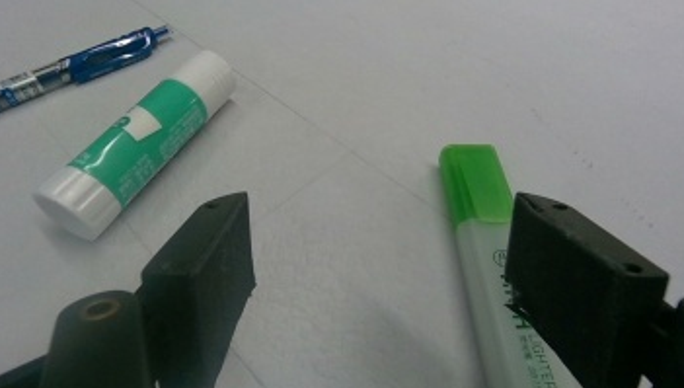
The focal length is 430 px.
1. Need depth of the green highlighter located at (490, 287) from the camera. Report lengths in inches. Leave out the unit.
5.4
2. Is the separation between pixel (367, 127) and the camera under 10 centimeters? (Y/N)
N
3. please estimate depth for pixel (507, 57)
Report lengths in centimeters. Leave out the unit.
24.5
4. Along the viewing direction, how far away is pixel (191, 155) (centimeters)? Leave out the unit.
19.1
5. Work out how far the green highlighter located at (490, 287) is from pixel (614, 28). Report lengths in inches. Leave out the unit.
9.0
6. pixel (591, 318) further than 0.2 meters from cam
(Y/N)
N
